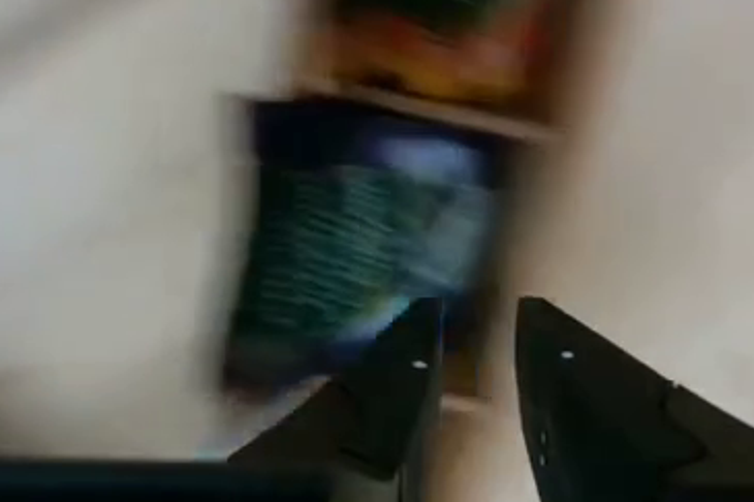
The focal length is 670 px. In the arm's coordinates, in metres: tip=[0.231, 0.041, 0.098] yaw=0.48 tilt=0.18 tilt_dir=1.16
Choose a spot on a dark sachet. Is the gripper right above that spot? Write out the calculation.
Dark sachet: at (362, 257)
Going straight down, the gripper lands at: (405, 232)
Gap right in the picture ≈ -0.011 m
Gap up in the picture ≈ -0.006 m
Picture right, in the arm's axes = (cos(yaw), sin(yaw)) = (cos(0.48), sin(0.48)) = (0.887, 0.462)
Picture up, in the arm's axes = (-sin(yaw), cos(yaw)) = (-0.462, 0.887)
Move = gap right × picture right + gap up × picture up = -0.011 × (0.887, 0.462) + (-0.006) × (-0.462, 0.887) = (-0.007, -0.010) m
Target = tip + move = (0.231, 0.041) + (-0.007, -0.010) = (0.224, 0.031) m
Length of the move = √((-0.007)² + (-0.010)²) = 0.012 m
Lined up (within 0.02 m)? 0.012 < 0.02, so yes
